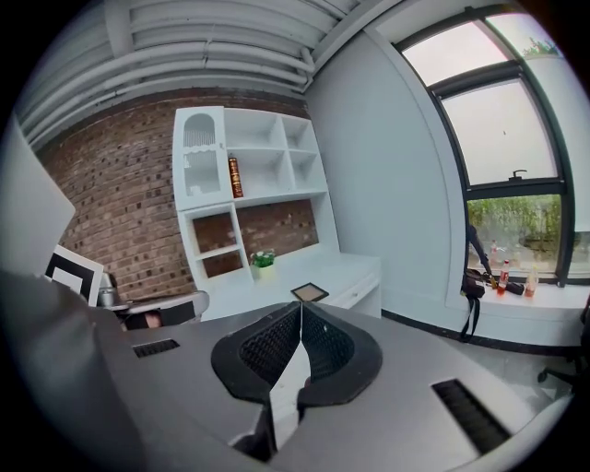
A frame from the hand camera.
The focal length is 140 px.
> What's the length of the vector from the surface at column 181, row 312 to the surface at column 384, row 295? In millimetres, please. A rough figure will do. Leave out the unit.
1379
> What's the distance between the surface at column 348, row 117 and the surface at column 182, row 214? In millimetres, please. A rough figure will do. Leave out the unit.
1388
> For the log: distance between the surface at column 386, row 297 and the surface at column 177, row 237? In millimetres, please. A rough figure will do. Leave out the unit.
1721
